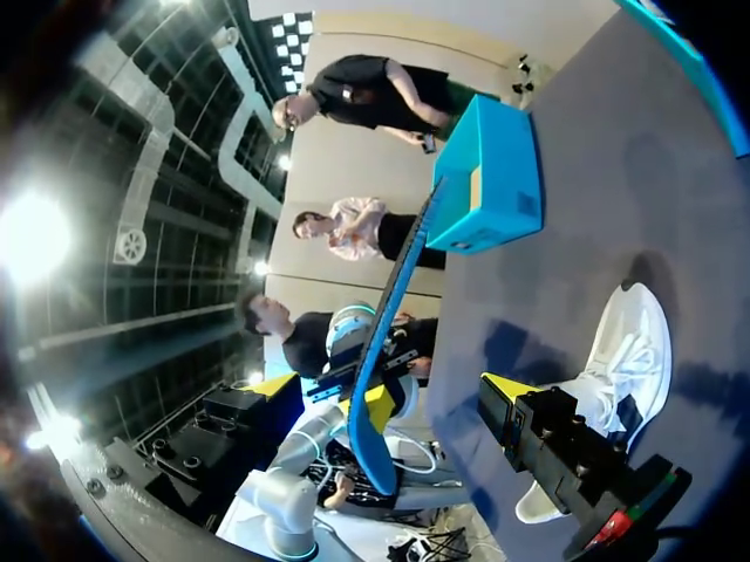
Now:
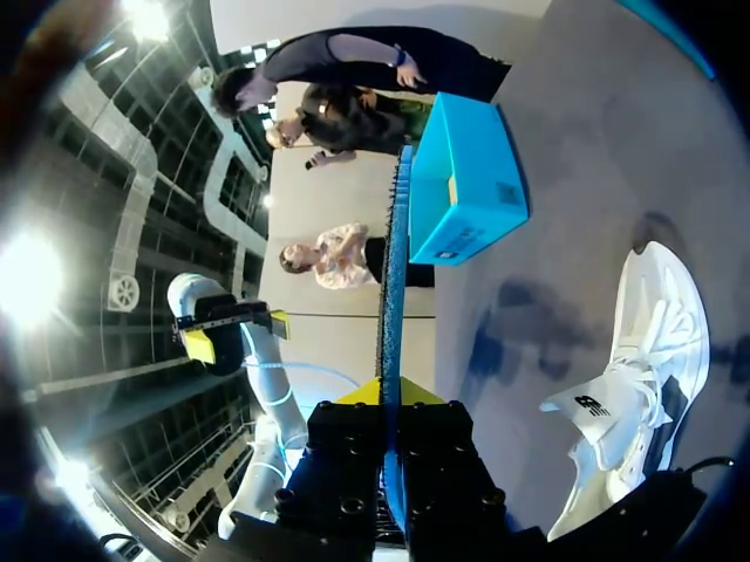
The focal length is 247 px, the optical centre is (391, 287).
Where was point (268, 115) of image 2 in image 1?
[292, 77]
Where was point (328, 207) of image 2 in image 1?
[346, 177]
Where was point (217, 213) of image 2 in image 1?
[231, 171]
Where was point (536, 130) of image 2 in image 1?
[562, 150]
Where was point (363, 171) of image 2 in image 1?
[386, 143]
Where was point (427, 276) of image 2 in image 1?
[438, 260]
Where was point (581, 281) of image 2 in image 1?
[576, 297]
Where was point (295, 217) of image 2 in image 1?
[313, 183]
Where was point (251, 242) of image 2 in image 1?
[262, 201]
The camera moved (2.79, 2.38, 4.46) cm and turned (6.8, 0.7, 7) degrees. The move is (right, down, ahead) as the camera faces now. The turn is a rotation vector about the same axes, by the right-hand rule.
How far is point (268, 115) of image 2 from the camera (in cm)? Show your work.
Match in image 1: (292, 77)
Lens distortion: too large to triangulate
Estimated depth: about 399.9 cm
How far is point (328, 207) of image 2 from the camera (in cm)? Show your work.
Match in image 1: (346, 177)
Lens distortion: too large to triangulate
Estimated depth: about 187.4 cm
